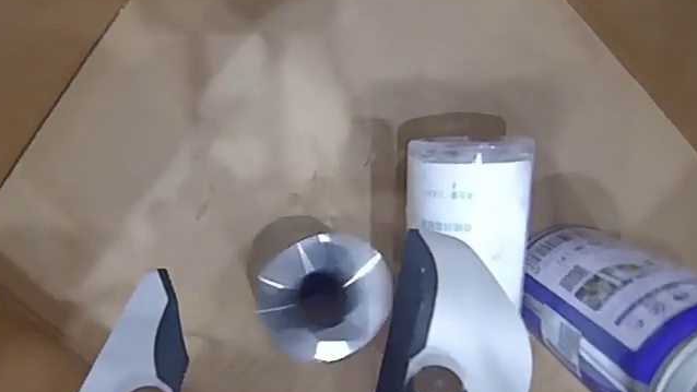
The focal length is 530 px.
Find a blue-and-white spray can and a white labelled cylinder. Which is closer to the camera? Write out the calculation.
Blue-and-white spray can: at (641, 318), depth ~ 14.1 cm
White labelled cylinder: at (472, 186), depth ~ 16.3 cm
Comparison: 14.1 < 16.3
Closer to the camera: blue-and-white spray can
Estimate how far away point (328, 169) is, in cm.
19.6
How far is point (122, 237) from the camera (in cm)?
20.5
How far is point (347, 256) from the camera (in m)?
0.19
